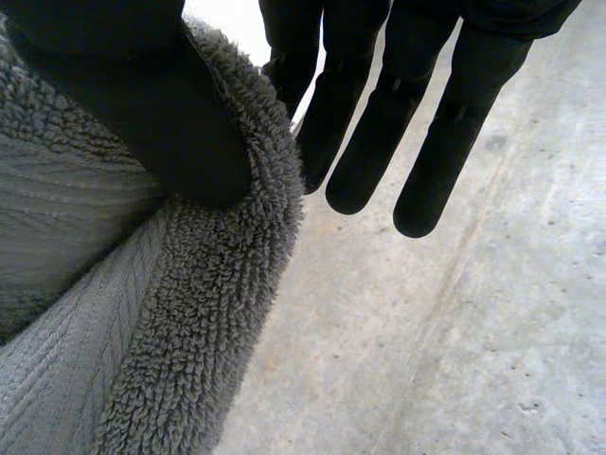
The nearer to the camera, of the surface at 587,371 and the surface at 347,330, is the surface at 587,371.
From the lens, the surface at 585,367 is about 551 mm away.
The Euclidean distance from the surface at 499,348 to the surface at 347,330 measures 267 mm.
